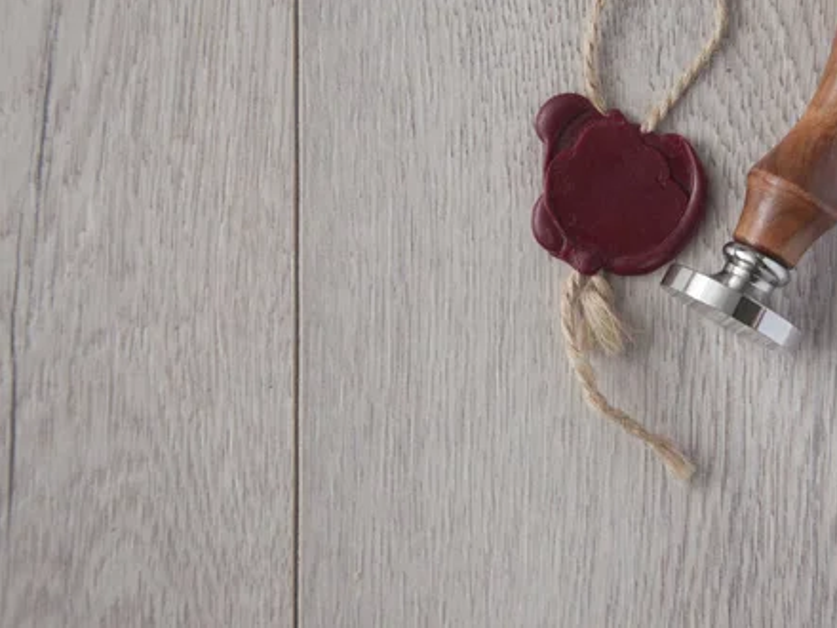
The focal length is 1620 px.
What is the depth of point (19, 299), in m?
0.339
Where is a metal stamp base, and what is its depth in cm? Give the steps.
Position in the image: (737, 295)
Edges: (672, 265), (799, 333)
Apparent size = sqrt((799 - 672)^2 + (333 - 265)^2) = 144 px
Physical size: about 2.6 cm
Distance = focal length * physical size / apparent size = 1620 * 2.6 / 144 = 29.2 cm
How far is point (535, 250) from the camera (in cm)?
32.6
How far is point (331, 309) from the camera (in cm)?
33.2
